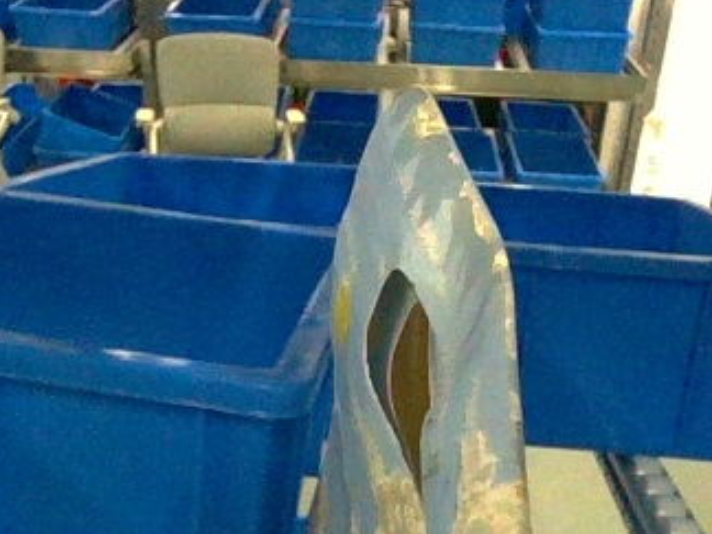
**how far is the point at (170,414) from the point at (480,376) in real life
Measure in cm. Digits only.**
29.7

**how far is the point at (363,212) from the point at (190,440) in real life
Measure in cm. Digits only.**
24.3

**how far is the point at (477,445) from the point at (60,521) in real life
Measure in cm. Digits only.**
34.9

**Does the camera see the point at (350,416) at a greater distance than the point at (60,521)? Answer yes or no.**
No.

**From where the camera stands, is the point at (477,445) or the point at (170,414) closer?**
point at (477,445)

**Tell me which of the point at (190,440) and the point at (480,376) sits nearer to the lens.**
point at (480,376)

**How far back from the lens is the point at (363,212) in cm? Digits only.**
14.7

